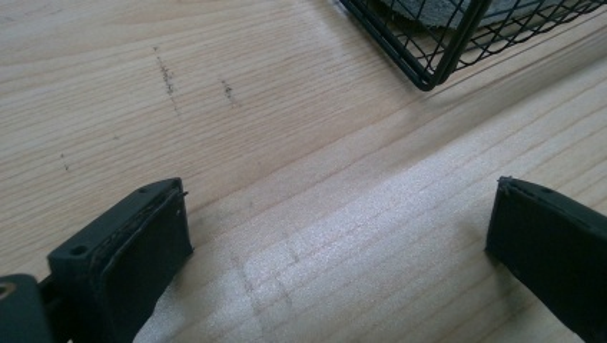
I want to know how far the spot at pixel [331, 82] is from the camera.
1. 26.9 cm 2. 12.7 cm
2

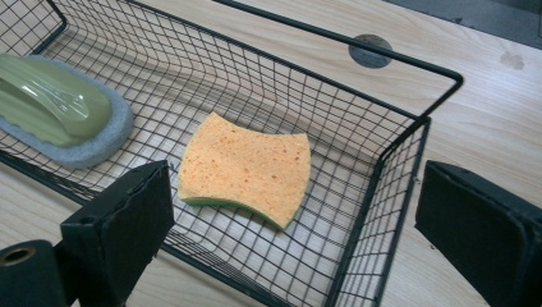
I want to know how far the spot at pixel [453, 152] is from the camera.
1. 25.6 cm 2. 6.5 cm 3. 12.9 cm 4. 50.9 cm
1

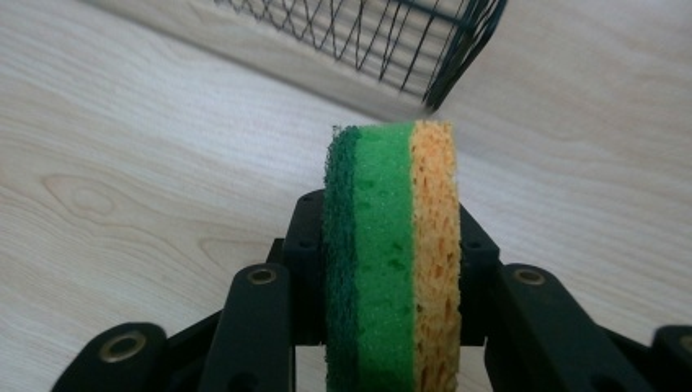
I want to know how far the spot at pixel [671, 294] is from the camera.
1. 12.0 cm 2. 17.9 cm 3. 40.0 cm 4. 26.8 cm
2

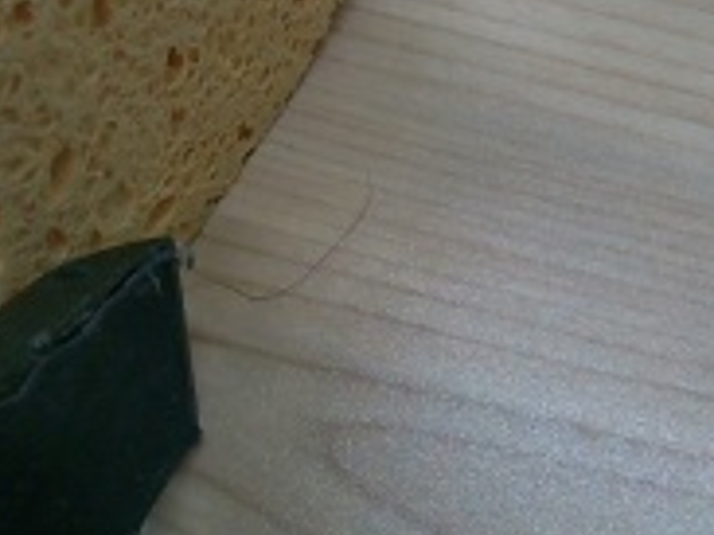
I want to know how far the spot at pixel [427, 247] is from the camera.
1. 7.2 cm 2. 5.0 cm 3. 10.6 cm
3

